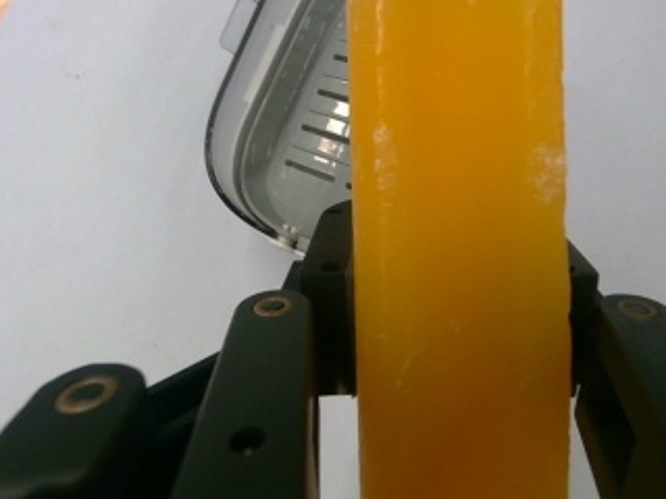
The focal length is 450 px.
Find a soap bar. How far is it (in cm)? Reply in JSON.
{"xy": [463, 296], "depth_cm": 7.3}
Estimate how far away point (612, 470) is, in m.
0.070
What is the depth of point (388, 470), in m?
0.074
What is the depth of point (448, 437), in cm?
7.3
